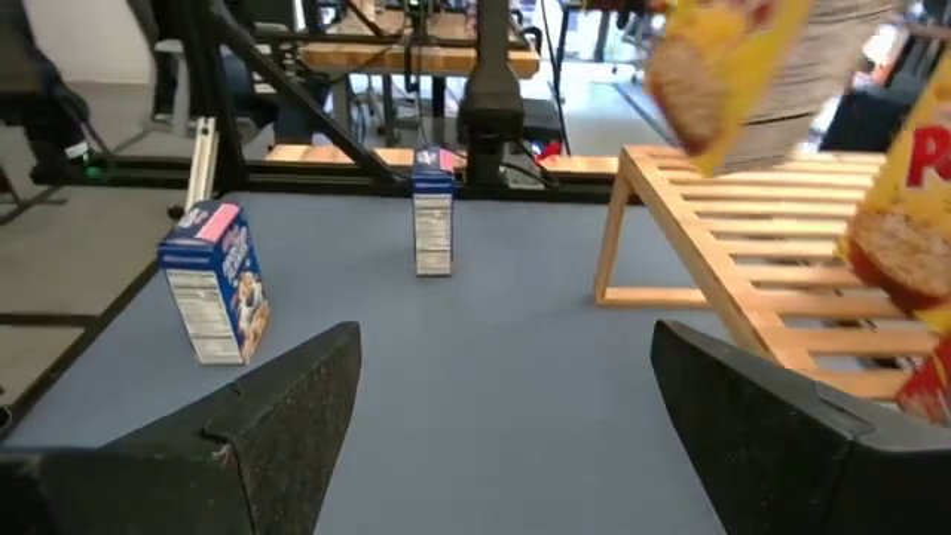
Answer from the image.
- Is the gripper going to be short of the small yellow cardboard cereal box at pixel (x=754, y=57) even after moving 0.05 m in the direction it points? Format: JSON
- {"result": true}
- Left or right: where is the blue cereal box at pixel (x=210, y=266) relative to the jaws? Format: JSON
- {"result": "left"}
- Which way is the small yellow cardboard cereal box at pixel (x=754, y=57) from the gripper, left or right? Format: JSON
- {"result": "right"}
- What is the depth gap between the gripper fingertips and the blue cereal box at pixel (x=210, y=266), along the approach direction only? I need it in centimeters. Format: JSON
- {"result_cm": 23.8}
